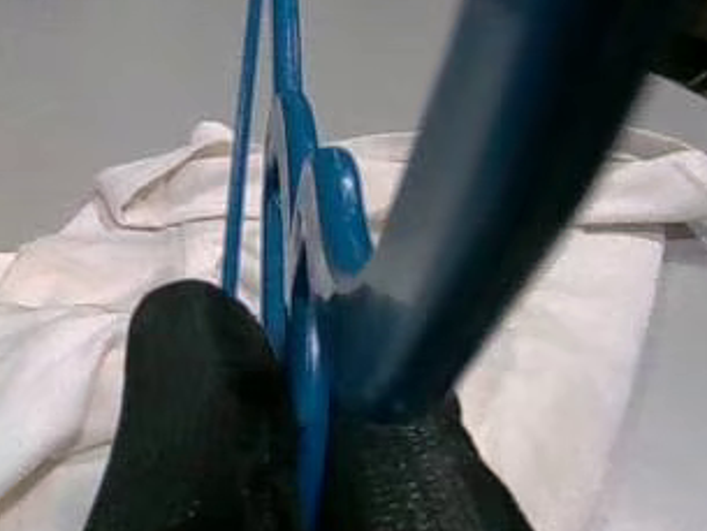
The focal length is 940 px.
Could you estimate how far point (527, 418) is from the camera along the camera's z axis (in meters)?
0.274

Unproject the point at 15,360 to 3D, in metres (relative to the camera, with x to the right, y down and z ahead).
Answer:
(-0.067, 0.019, 0.180)

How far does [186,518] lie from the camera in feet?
0.202

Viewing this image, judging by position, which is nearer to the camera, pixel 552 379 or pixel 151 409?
pixel 151 409

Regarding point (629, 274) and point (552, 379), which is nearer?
point (552, 379)

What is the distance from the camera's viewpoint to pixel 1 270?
32.1 centimetres

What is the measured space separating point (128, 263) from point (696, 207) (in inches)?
8.83

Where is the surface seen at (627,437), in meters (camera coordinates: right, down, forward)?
(0.079, 0.050, 0.293)

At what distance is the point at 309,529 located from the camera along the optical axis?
0.228 feet

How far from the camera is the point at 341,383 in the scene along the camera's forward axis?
0.220 feet

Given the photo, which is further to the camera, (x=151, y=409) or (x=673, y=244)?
(x=673, y=244)

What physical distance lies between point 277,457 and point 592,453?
0.716ft

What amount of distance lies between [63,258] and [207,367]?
263 mm

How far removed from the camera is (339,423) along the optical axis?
7.0cm

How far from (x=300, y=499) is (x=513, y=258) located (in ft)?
0.083

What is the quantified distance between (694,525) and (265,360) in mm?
217

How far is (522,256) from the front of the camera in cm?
5.8

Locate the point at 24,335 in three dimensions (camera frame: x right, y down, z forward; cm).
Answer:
(-6.8, 1.4, 18.7)

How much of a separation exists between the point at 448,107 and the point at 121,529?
0.115 ft

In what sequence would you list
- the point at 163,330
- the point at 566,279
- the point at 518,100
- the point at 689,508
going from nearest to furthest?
1. the point at 518,100
2. the point at 163,330
3. the point at 689,508
4. the point at 566,279

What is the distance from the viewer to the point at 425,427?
70mm

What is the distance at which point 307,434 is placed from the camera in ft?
0.240

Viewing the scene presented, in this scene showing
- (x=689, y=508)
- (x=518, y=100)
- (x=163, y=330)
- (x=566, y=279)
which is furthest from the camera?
(x=566, y=279)
